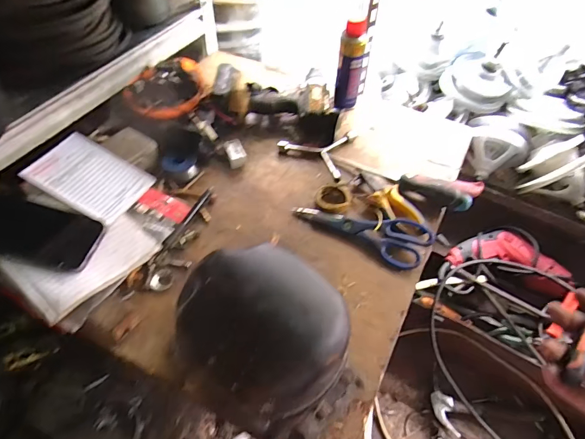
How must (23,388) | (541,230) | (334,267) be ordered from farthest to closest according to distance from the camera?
1. (541,230)
2. (23,388)
3. (334,267)

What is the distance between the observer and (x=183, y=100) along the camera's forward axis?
69.9 centimetres

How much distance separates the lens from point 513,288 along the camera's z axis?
770mm

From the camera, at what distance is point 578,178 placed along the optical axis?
0.747 meters

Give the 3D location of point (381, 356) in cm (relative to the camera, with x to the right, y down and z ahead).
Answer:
(11.0, 17.0, 48.6)

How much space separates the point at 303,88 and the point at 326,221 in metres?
0.298

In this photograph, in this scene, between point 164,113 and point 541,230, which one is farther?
point 541,230

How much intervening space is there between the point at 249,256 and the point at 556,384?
268mm

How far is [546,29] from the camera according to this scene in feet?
2.630

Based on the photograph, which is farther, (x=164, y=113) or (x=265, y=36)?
(x=265, y=36)

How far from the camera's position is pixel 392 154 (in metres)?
0.815

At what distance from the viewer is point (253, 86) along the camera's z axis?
736 mm

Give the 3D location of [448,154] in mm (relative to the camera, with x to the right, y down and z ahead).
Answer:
(301, -126, 751)

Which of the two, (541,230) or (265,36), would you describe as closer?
(541,230)

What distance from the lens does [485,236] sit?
817 mm

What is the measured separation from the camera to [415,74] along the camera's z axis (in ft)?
3.124

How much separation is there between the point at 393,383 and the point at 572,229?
1.570 feet

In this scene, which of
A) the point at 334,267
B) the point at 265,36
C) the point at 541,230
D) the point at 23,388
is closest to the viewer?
the point at 334,267

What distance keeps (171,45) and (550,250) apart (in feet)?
2.979

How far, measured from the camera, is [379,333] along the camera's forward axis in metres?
0.504

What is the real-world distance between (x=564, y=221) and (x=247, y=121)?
0.675 metres

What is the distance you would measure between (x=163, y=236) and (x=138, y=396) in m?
0.352

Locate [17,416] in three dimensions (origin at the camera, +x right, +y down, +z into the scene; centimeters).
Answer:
(-47.1, 33.7, 66.9)
